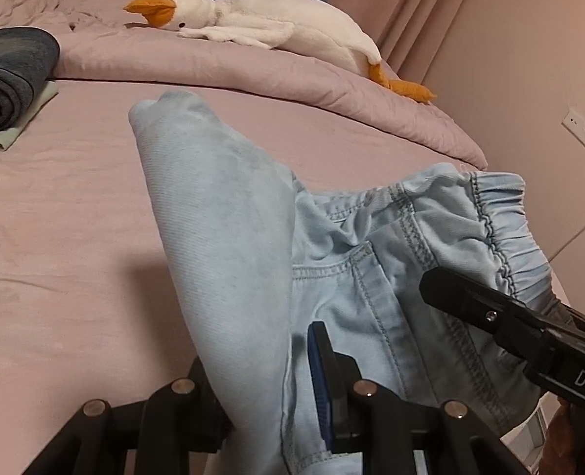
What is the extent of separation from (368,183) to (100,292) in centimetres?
37.4

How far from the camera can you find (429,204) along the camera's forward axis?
144 mm

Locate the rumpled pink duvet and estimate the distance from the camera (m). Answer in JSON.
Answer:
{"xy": [230, 67], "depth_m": 0.463}

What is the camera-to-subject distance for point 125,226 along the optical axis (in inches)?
8.76

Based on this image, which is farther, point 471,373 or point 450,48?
point 450,48

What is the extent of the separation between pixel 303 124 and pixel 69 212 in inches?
15.42

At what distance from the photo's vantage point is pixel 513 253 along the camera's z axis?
11.3 centimetres

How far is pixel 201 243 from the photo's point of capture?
3.26 inches

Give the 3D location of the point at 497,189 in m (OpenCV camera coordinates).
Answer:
(0.103, -0.026, 0.124)

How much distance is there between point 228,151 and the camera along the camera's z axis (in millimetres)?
105

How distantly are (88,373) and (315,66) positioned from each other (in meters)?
0.653

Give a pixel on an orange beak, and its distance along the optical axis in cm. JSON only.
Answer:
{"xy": [156, 10], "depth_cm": 47.5}

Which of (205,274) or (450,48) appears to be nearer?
(205,274)

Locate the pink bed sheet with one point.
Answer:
(10, 238)

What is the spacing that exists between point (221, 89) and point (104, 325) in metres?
0.460

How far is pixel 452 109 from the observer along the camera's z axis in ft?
4.098

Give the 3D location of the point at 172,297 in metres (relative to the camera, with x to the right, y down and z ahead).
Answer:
(-0.085, 0.042, 0.198)

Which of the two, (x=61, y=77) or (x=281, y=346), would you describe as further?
(x=61, y=77)

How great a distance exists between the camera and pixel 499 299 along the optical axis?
10.1 centimetres

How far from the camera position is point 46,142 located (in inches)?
9.80
